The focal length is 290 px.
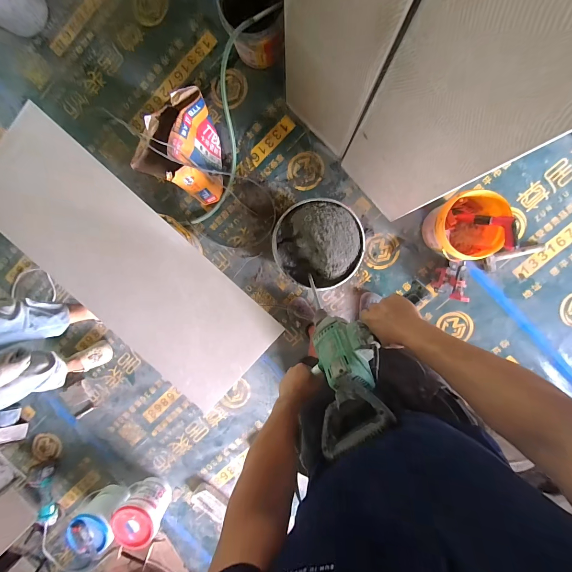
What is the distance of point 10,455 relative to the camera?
1486 mm

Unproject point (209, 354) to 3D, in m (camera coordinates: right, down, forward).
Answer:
(-0.273, 0.246, 1.027)

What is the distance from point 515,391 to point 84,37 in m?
1.94

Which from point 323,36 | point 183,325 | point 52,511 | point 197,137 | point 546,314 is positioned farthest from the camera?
point 52,511

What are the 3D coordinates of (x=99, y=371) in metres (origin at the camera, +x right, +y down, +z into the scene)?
(-0.929, 0.425, 1.434)

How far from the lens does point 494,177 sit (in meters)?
1.20

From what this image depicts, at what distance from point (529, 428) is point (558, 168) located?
1.35m

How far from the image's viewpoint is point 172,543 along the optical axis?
149.3 centimetres

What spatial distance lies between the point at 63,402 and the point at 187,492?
76.2 cm

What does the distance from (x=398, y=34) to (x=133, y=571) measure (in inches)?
94.73

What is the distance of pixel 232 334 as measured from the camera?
100.5 centimetres

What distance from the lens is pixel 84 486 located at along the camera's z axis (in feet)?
4.96

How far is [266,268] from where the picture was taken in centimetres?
134.0

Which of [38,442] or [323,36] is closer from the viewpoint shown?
[323,36]

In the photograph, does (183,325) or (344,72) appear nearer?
(344,72)

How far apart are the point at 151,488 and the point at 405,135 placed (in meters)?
1.84

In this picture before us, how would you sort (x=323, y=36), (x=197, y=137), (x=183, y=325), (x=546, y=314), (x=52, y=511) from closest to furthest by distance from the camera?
(x=323, y=36)
(x=183, y=325)
(x=197, y=137)
(x=546, y=314)
(x=52, y=511)

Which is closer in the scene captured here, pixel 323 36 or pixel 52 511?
pixel 323 36

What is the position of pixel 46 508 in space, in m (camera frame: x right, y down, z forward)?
(-1.200, 1.113, 1.440)

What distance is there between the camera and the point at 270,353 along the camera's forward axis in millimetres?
1410

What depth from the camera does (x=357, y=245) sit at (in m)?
0.96

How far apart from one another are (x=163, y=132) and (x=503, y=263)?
1496 mm

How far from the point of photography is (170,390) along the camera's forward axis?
1.44m
